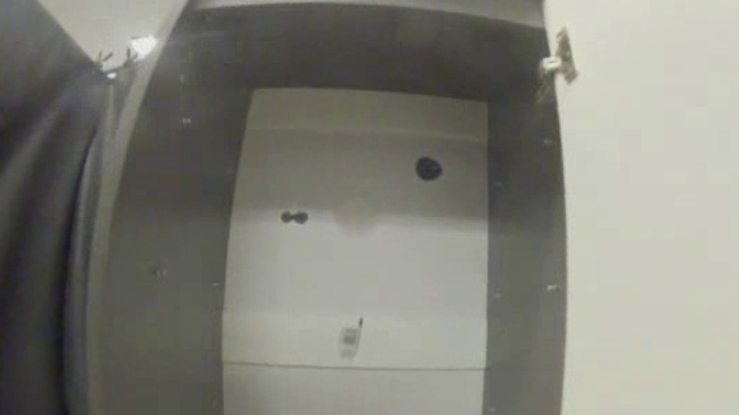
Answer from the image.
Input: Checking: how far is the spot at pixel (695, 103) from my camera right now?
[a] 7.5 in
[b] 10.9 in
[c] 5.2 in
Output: a
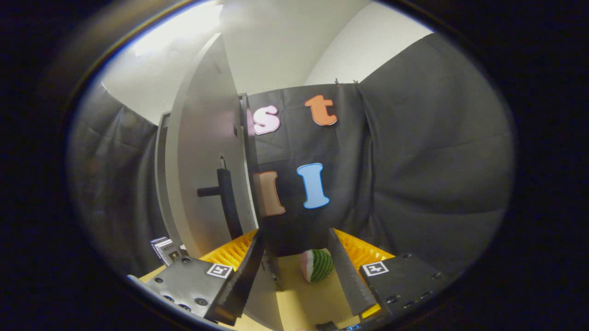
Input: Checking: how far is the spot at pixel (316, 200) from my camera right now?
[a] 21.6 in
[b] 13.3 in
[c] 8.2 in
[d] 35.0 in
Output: d
